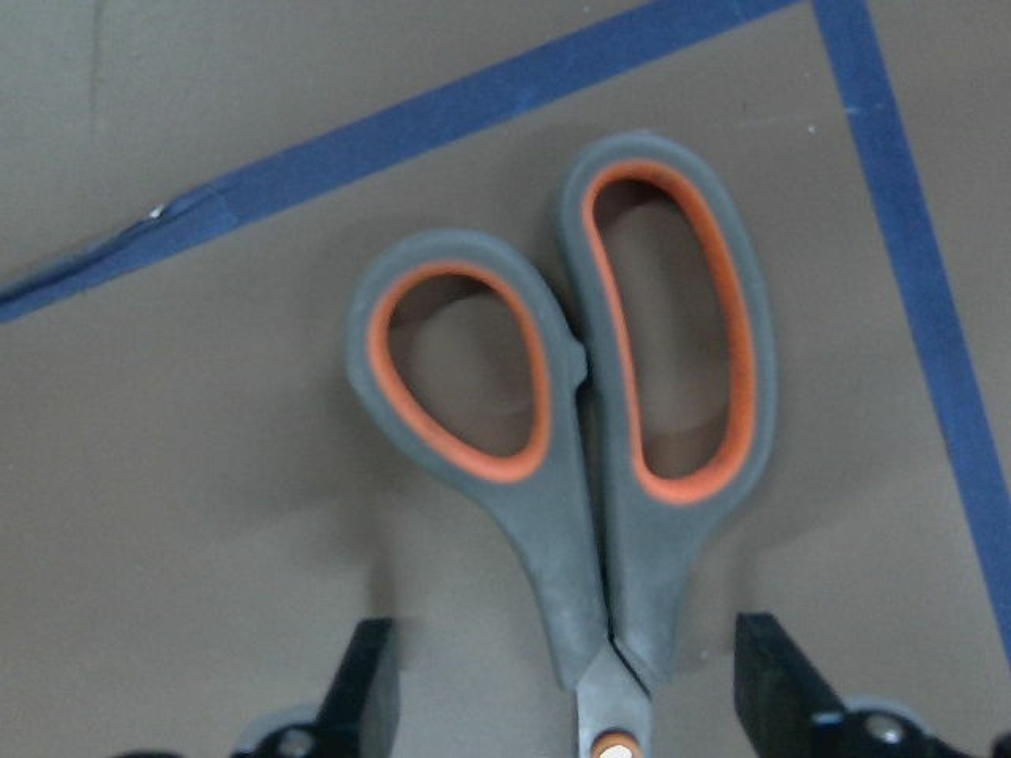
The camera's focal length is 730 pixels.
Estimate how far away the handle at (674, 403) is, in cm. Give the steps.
True size ≈ 3.4 cm
Edges: (603, 413), (775, 390)
Size in the image = sqrt((775 - 603)^2 + (413 - 390)^2) = 174 px
Distance from the camera = focal length * true size / size in the image = 730 * 3.4 / 174 = 14.3 cm
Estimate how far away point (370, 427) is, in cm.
14.5
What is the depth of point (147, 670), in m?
0.150
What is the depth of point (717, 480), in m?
0.140
